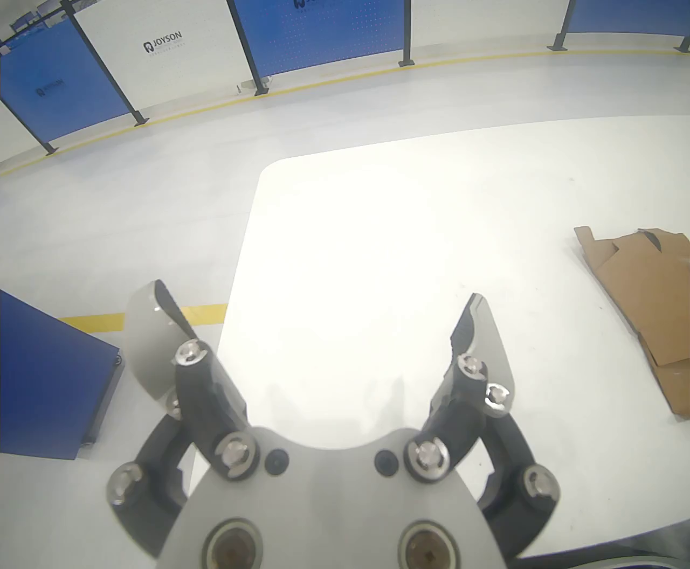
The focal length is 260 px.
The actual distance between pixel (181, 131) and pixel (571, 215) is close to 3.13 meters.
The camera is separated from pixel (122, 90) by 2.46 meters.
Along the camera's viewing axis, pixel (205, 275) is 1.37 meters out.
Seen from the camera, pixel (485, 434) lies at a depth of 0.08 meters.
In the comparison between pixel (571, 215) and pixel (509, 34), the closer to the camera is pixel (571, 215).
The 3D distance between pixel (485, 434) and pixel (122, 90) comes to 3.87 meters.
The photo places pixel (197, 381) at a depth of 0.07 meters.
